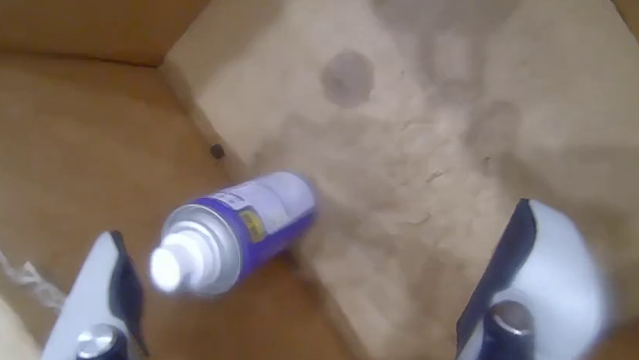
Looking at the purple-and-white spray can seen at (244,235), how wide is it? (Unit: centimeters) about 4.3 centimeters
